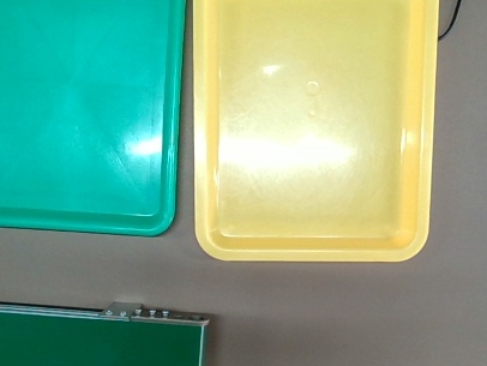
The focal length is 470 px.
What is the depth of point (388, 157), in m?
0.544
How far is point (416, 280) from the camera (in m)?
0.561
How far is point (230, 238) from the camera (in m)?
0.544
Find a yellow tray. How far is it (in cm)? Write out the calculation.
Location: (316, 240)
Edges: (194, 110), (433, 110)
Apparent size = 433 - 194 = 239 px
Actual size ≈ 26.3 cm
Distance = focal length * actual size / apparent size = 470 * 26.3 / 239 = 51.7 cm
